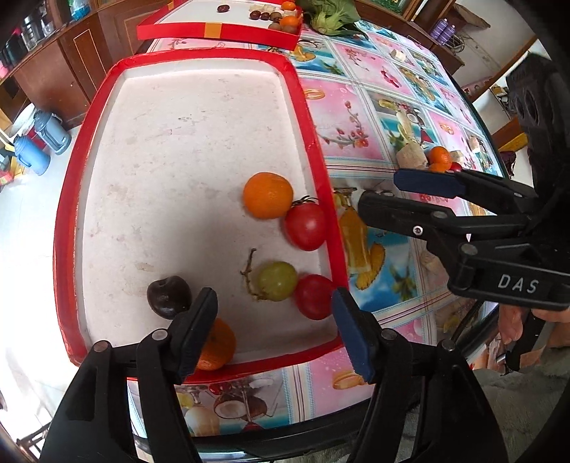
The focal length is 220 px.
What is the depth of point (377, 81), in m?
0.261
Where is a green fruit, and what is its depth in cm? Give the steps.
Position in the image: (278, 279)
Edges: (263, 295), (292, 266)
Size in pixels = √((292 − 263)² + (295 − 266)²) = 41 px
True size ≈ 2.7 cm
Distance from the camera = focal length × true size / size in pixels = 220 × 2.7 / 41 = 14.5 cm
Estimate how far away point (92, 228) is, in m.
0.130
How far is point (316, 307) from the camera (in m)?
0.133
